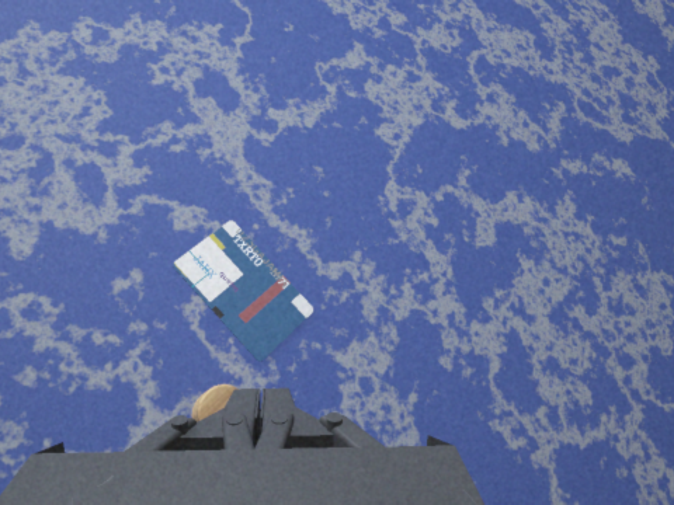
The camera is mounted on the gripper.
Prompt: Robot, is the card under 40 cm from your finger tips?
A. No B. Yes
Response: B

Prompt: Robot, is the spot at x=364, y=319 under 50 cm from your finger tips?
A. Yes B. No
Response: A

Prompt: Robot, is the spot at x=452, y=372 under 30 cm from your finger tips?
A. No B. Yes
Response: B

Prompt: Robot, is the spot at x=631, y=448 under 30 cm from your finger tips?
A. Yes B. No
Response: B

